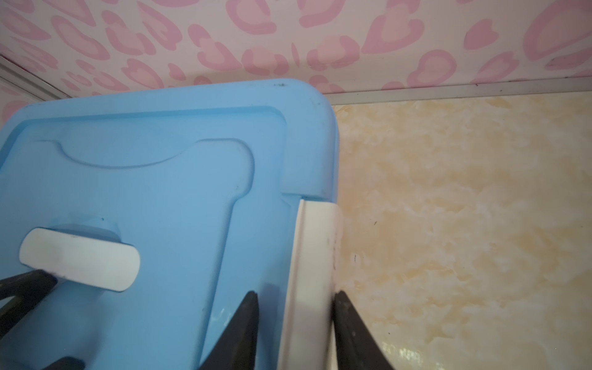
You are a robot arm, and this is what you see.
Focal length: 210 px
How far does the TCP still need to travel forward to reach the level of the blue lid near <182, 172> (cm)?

6.0 centimeters

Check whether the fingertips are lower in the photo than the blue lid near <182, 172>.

yes

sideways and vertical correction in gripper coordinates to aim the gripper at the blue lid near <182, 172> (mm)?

70 millimeters left, 35 millimeters up

